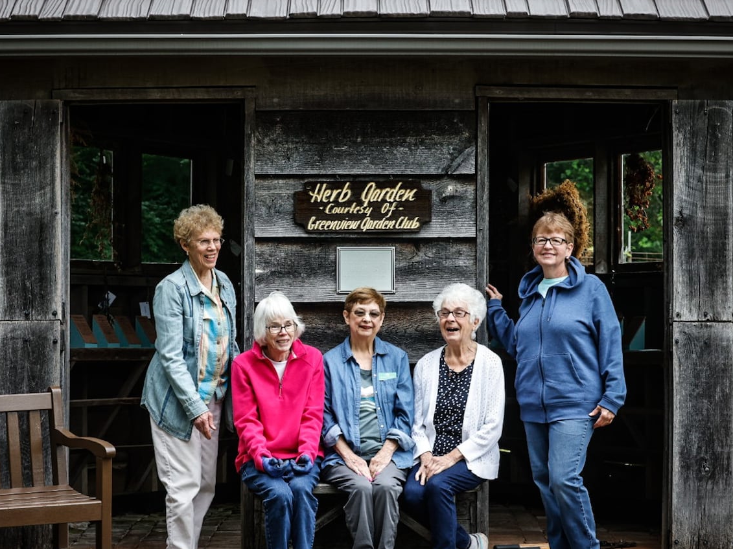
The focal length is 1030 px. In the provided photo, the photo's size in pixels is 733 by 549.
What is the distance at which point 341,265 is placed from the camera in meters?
5.40

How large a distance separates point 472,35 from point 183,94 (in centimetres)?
154

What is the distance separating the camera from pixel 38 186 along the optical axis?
535 centimetres

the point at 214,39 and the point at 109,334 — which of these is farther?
the point at 109,334

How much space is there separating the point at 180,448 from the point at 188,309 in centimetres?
70

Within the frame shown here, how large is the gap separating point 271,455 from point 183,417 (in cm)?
51

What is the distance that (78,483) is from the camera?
688 cm

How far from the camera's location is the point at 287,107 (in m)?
5.41

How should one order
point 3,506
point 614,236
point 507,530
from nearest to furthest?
point 3,506 < point 507,530 < point 614,236

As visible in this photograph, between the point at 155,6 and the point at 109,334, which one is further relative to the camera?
the point at 109,334

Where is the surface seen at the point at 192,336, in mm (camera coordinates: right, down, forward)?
(-880, 314, 5189)

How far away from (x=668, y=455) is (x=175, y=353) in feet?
8.60

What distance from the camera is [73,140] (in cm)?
683

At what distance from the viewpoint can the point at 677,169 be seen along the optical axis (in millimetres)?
5390

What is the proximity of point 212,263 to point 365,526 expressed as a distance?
1.55m

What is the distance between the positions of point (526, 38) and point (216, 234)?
5.98 ft

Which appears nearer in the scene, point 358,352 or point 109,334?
point 358,352

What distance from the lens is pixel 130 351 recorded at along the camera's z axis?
23.0 feet

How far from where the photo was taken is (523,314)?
17.8ft

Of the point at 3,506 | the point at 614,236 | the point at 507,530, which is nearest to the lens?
the point at 3,506

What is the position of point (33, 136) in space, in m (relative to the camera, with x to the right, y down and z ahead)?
(-1.73, -0.72, 5.35)

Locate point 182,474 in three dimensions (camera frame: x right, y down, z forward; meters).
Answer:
(-0.93, 1.01, 5.15)

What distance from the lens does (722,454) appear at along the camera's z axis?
211 inches
